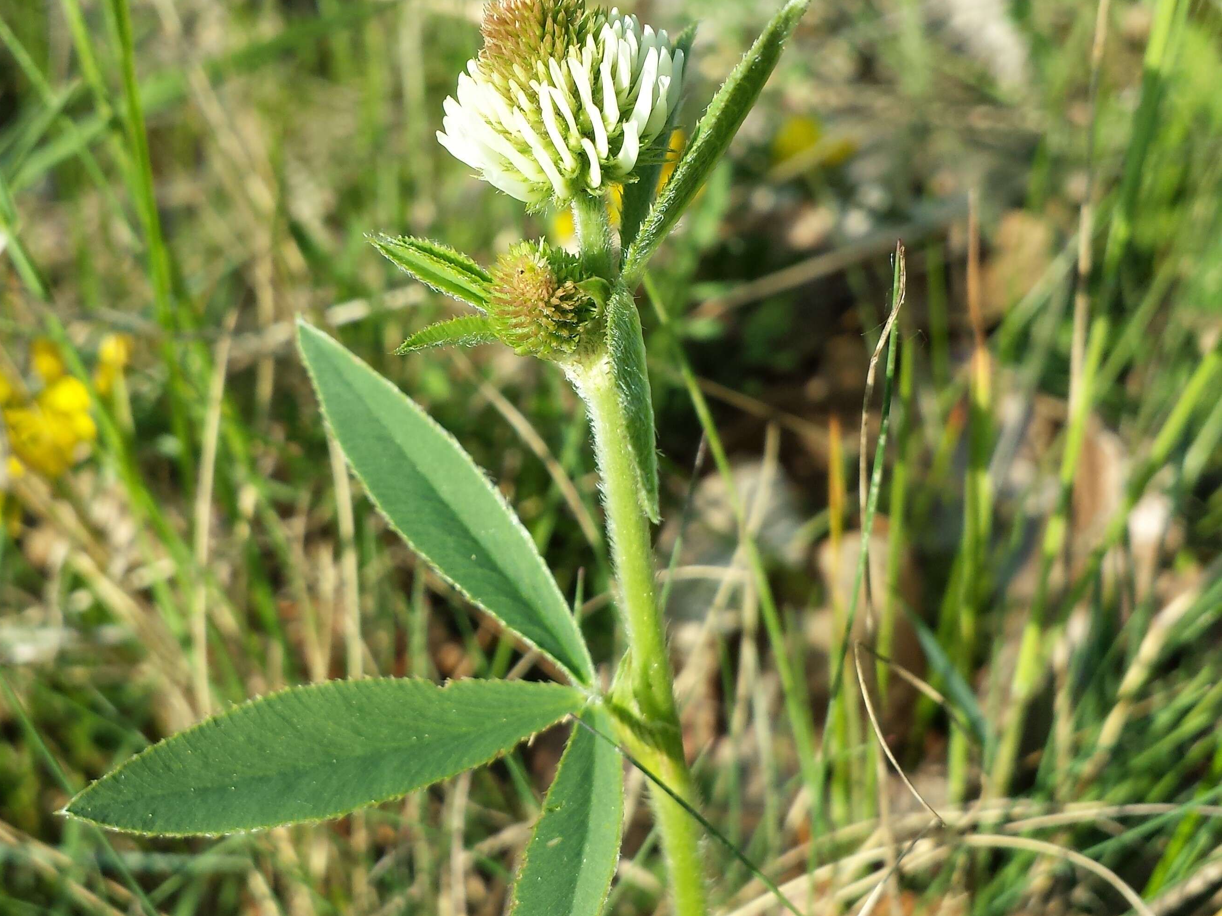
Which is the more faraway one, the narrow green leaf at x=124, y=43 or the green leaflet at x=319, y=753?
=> the narrow green leaf
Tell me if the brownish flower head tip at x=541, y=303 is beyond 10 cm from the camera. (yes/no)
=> yes
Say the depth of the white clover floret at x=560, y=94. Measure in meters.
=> 0.175 m
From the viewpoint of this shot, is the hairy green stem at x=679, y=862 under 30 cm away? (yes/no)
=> yes
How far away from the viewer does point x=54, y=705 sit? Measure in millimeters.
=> 326 mm
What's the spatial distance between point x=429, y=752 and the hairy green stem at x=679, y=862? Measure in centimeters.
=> 2.9 cm
